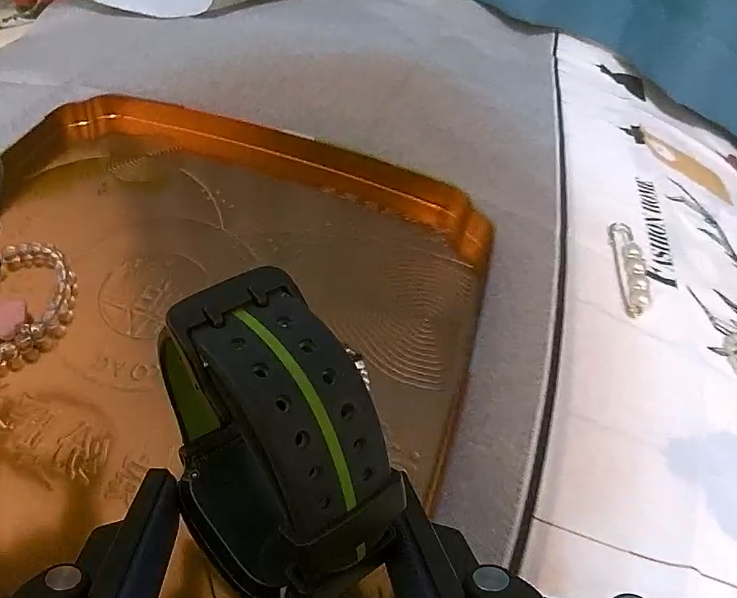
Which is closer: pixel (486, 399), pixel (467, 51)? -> Pixel (486, 399)
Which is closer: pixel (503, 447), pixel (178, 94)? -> Pixel (503, 447)
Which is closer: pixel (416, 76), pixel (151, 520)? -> Pixel (151, 520)
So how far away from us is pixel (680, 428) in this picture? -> 20.1 cm
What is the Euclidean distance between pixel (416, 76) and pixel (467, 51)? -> 11.0 cm
